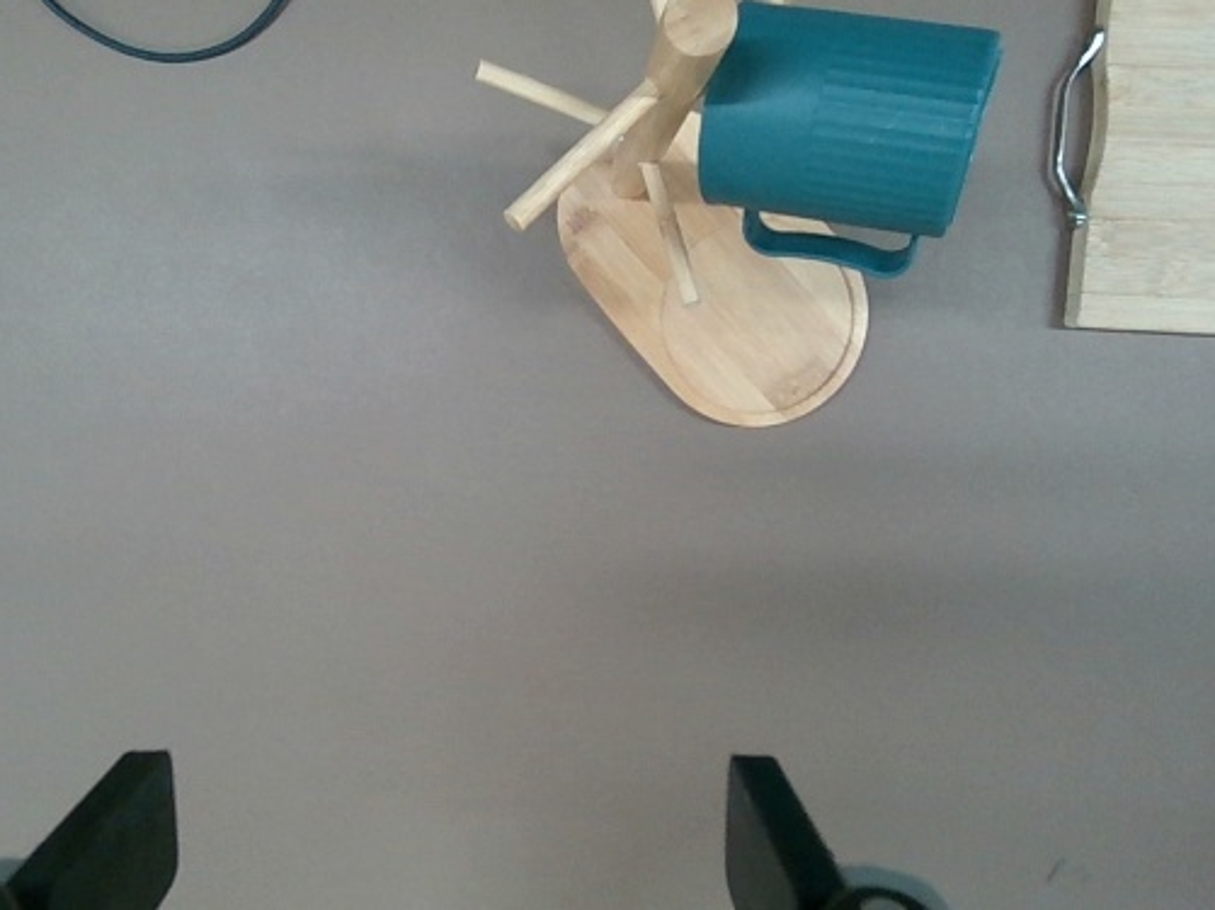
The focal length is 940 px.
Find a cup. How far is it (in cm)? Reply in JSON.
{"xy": [837, 117], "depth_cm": 34.3}
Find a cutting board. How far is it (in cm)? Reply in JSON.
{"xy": [1177, 239], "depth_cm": 56.5}
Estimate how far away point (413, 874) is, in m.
0.642
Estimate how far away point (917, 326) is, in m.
0.592
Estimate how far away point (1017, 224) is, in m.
0.583
